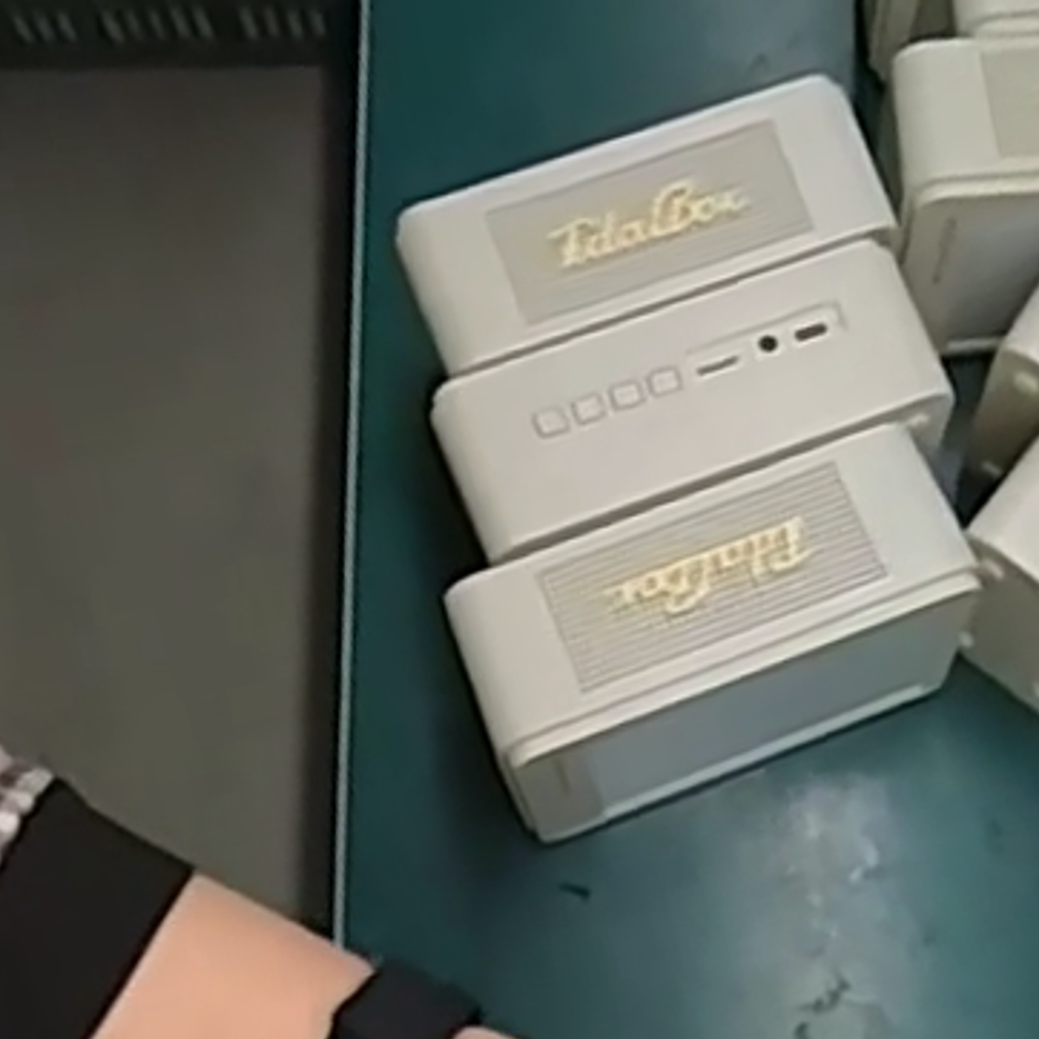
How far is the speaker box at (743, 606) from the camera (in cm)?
51.8
